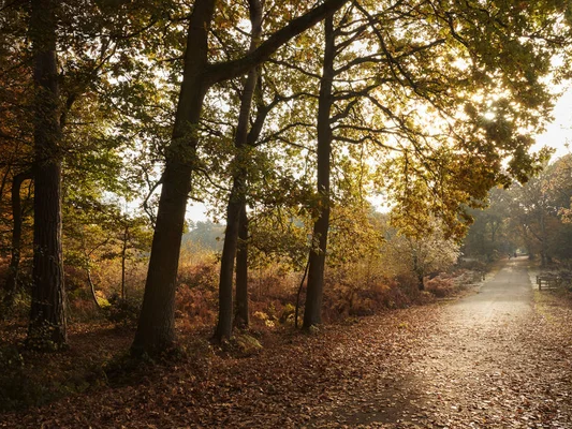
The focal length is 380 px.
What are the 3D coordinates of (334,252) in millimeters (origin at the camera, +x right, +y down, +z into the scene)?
(1884, 1481, 14650)

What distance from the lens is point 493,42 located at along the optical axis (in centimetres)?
733

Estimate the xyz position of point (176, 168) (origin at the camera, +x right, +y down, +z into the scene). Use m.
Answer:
(-2.19, -0.92, 7.63)

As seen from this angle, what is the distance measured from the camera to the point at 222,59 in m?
11.6

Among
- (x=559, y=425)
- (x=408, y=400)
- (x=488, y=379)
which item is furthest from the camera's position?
(x=488, y=379)

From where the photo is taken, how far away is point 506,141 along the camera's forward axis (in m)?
7.25

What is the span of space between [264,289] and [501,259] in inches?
2911

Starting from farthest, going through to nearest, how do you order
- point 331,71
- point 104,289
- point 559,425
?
point 104,289 → point 331,71 → point 559,425

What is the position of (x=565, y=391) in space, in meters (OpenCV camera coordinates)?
(4.84, 3.08, 6.45)

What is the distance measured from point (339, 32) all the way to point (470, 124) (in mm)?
7413

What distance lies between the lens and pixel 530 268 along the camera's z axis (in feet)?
179

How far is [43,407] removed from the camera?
19.1 feet

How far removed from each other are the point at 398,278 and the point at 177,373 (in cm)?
2476

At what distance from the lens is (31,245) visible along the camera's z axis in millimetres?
9848

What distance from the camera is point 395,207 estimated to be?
47.3ft

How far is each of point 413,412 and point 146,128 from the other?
6.93 metres

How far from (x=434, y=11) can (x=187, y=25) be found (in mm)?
5958

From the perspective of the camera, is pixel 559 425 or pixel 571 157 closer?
pixel 559 425

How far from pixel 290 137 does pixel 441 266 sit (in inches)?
886

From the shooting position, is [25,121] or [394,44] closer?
[25,121]

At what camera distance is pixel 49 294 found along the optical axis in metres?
9.03

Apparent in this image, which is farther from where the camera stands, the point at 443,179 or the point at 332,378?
the point at 443,179

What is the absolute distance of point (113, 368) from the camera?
739 centimetres
